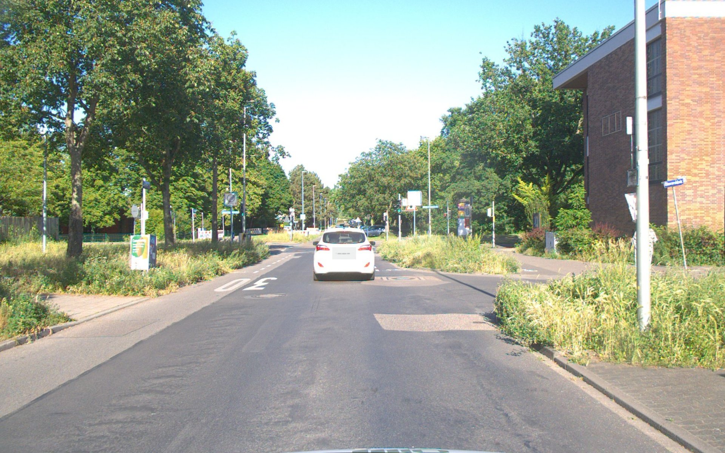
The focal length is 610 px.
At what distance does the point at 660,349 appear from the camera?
6.63 meters

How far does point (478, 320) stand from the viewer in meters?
9.77

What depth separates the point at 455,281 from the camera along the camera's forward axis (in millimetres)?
16944

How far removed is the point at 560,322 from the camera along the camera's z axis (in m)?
7.54

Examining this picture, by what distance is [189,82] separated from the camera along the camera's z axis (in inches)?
673

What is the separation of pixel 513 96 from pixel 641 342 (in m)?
39.4

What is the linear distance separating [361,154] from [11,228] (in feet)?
165

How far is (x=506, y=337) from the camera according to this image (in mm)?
8282

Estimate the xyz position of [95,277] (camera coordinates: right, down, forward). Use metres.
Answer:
(-6.40, 1.22, 14.31)

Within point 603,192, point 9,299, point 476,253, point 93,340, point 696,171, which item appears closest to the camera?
point 93,340

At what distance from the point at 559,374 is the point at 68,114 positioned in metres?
15.5

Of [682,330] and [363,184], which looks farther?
[363,184]

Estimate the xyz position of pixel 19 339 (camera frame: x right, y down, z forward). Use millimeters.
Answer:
(-4908, 1563, 8562)

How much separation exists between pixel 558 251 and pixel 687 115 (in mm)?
7453

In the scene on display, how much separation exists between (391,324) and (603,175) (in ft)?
83.9

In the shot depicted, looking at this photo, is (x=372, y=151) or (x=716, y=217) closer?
(x=716, y=217)

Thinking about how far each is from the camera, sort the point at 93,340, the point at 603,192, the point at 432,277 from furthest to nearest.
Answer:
the point at 603,192 → the point at 432,277 → the point at 93,340

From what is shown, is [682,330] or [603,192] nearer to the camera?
[682,330]

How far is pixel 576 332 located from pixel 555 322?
0.43m

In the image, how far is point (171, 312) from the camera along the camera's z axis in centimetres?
1133

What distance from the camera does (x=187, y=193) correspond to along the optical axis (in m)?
79.8

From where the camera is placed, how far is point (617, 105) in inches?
1170

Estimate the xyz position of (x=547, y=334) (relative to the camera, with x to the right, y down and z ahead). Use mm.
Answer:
(2121, 1263, 7230)
